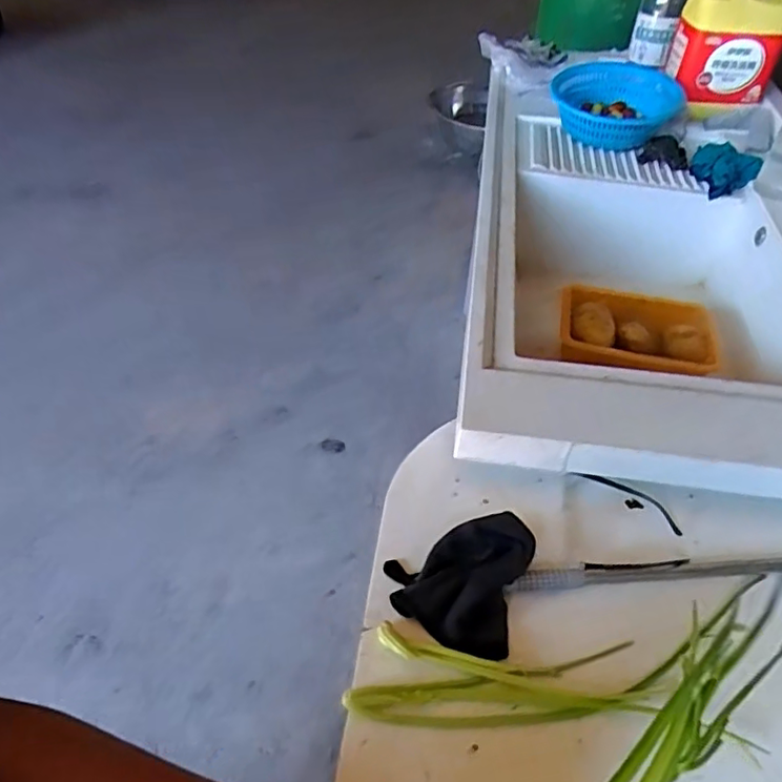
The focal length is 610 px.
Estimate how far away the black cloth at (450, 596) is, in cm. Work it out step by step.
Endpoints: (383, 566), (529, 566)
Physical size ~ 15.1 cm
Size in the image = 529 - 383 = 146 px
Distance from the camera = focal length * physical size / size in the image = 610 * 15.1 / 146 = 63.1 cm
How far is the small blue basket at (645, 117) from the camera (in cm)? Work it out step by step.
Endpoints: (551, 98), (686, 98)
Physical size ~ 28.6 cm
Size in the image = 686 - 551 = 135 px
Distance from the camera = focal length * physical size / size in the image = 610 * 28.6 / 135 = 129.2 cm
